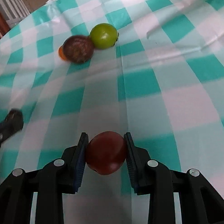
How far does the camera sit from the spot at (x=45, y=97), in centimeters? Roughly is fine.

25 centimeters.

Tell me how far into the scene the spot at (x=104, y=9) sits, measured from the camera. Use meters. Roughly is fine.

0.29 meters.

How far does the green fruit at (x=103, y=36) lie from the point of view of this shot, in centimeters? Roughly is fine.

26 centimeters.

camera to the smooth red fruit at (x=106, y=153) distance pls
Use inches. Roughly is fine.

4 inches.

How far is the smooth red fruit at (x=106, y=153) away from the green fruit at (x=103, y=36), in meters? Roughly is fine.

0.25 meters.

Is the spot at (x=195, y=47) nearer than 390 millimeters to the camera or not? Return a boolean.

True

